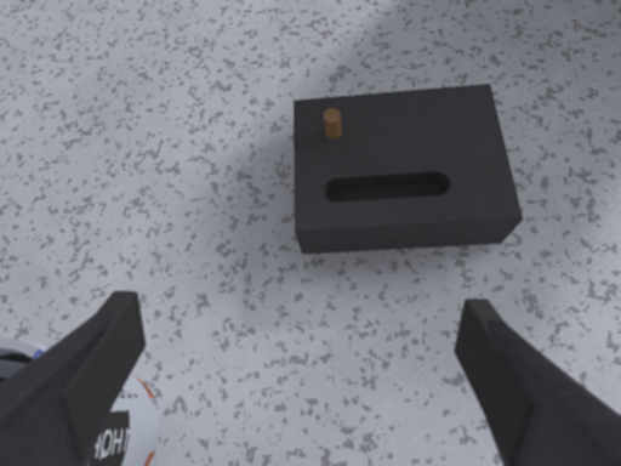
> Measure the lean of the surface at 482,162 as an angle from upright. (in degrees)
Approx. 90°.
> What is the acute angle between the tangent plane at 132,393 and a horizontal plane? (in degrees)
Approx. 85°.
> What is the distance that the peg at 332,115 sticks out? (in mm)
Approx. 11 millimeters.
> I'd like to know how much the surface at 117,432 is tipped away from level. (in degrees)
Approx. 88°.
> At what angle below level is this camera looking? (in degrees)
Approx. 67°.
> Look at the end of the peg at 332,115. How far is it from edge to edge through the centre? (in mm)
Approx. 6 millimeters.
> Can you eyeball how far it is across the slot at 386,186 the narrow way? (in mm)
Approx. 10 millimeters.
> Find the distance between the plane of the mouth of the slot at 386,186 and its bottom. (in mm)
Approx. 9 millimeters.
